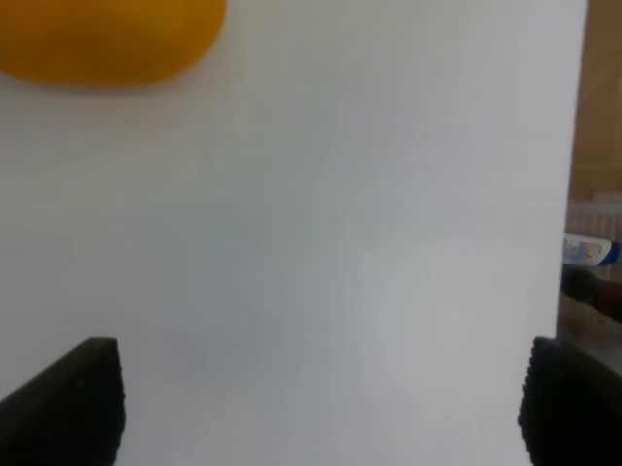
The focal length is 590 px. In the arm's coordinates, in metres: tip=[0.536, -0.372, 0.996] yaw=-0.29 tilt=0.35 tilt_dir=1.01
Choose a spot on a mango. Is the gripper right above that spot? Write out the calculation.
Mango: pixel (102, 37)
Going straight down, the gripper lands at: (264, 260)
Gap right in the picture ≈ -0.080 m
Gap up in the picture ≈ 0.113 m
Picture right, in the arm's axes = (cos(yaw), sin(yaw)) = (cos(-0.29), sin(-0.29)) = (0.958, -0.286)
Picture up, in the arm's axes = (-sin(yaw), cos(yaw)) = (0.286, 0.958)
Move = gap right × picture right + gap up × picture up = -0.080 × (0.958, -0.286) + 0.113 × (0.286, 0.958) = (-0.044, 0.131) m
Goal = tip + move = (0.536, -0.372) + (-0.044, 0.131) = (0.492, -0.241) m
Distance to move = √((-0.044)² + 0.131²) = 0.138 m
Lined up (within 0.02 m)? 0.138 ≥ 0.02, so no
